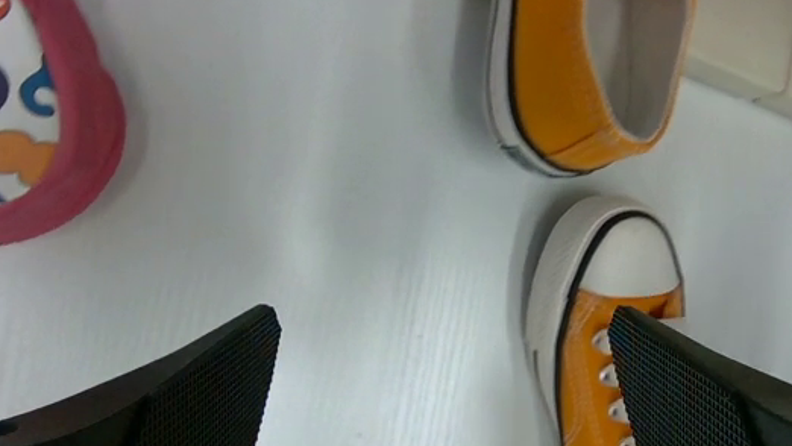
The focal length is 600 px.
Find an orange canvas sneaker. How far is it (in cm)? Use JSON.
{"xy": [551, 113], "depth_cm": 22.3}
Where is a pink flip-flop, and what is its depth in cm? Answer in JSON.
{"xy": [46, 152], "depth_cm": 19.9}
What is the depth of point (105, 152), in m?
0.219
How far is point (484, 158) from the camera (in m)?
0.300
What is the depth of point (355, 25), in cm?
27.2
